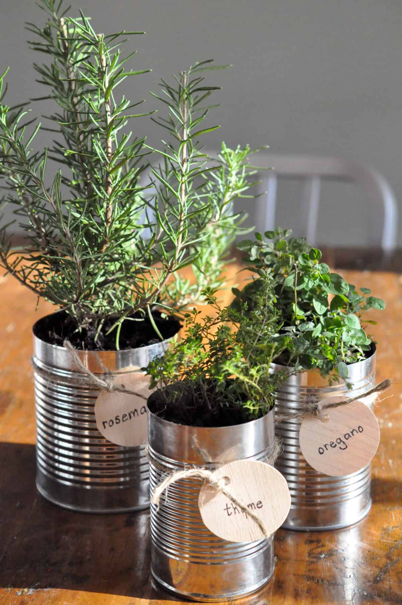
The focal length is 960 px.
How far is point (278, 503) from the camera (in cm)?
53.8
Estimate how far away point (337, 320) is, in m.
0.583
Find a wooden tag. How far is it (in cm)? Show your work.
Pixel: (251, 495)
Endpoints: (203, 520), (286, 482)
Size in pixels = √((286 - 203)² + (520 - 482)²) = 91 px
True size ≈ 5.1 cm
Depth = focal length × true size / size in pixels = 960 × 5.1 / 91 = 53.8 cm
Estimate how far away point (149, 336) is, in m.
0.651
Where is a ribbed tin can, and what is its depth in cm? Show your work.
Pixel: (80, 437)
Endpoints: (40, 319), (98, 512)
Size in pixels = √((98 - 40)² + (512 - 319)²) = 202 px
True size ≈ 13.1 cm
Depth = focal length × true size / size in pixels = 960 × 13.1 / 202 = 62.3 cm
